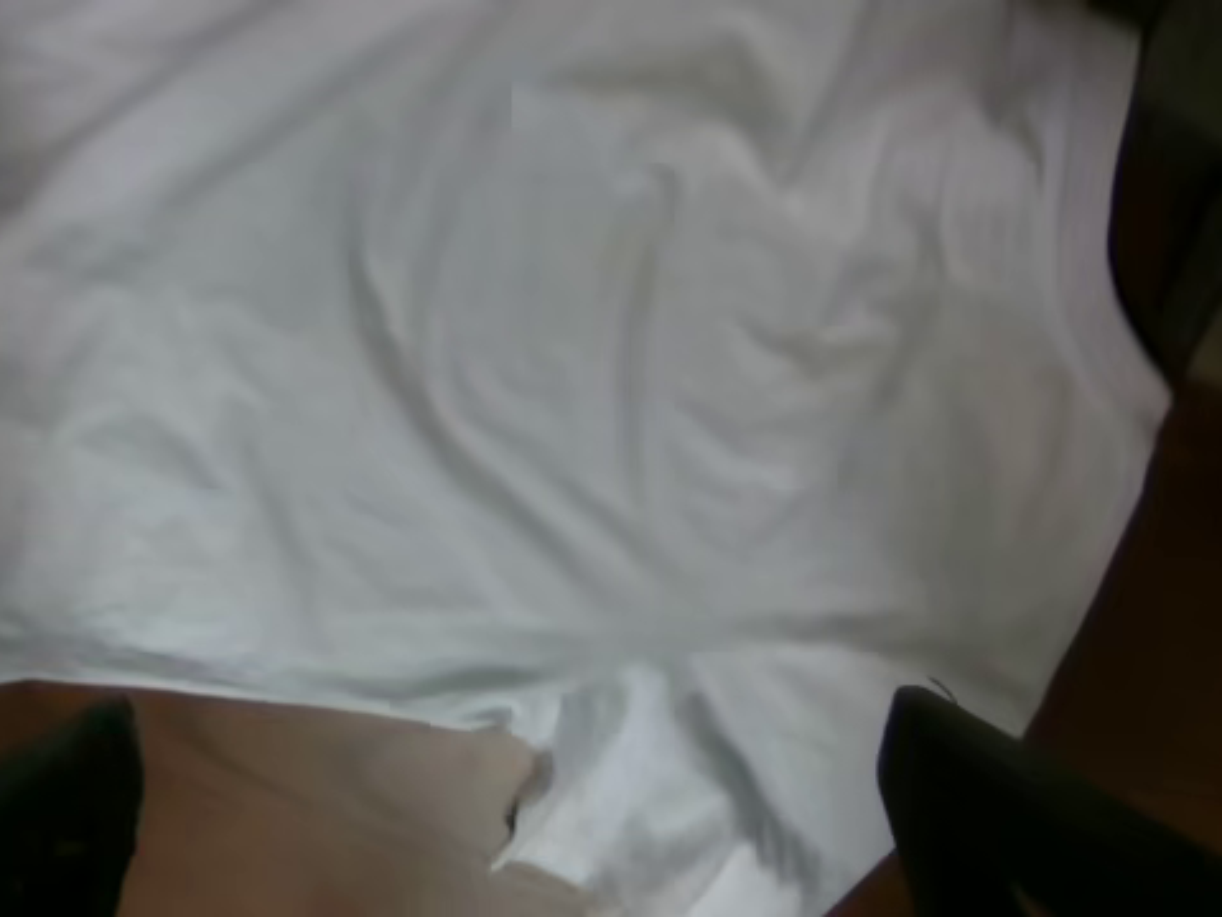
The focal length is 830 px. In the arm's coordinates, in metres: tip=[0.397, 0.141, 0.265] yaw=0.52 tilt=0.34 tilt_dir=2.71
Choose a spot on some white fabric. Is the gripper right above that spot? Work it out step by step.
White fabric: at (446, 360)
Spot straight below the gripper: (634, 441)
Gap right in the picture ≈ -0.085 m
Gap up in the picture ≈ 0.033 m
Picture right, in the arm's axes = (cos(yaw), sin(yaw)) = (cos(0.52), sin(0.52)) = (0.868, 0.497)
Picture up, in the arm's axes = (-sin(yaw), cos(yaw)) = (-0.497, 0.868)
Move = gap right × picture right + gap up × picture up = -0.085 × (0.868, 0.497) + 0.033 × (-0.497, 0.868) = (-0.090, -0.014) m
Goal = tip + move = (0.397, 0.141) + (-0.090, -0.014) = (0.307, 0.127) m
Distance to move = √((-0.090)² + (-0.014)²) = 0.091 m
Lined up (within 0.02 m)? 0.091 ≥ 0.02, so no
